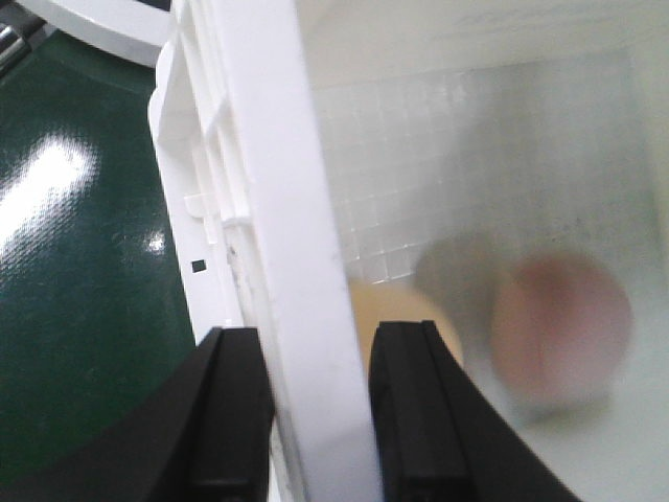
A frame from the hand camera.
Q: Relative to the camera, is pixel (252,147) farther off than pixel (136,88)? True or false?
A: False.
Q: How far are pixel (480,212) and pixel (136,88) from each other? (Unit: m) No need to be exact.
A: 0.28
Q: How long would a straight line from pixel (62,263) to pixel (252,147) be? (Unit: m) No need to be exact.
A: 0.32
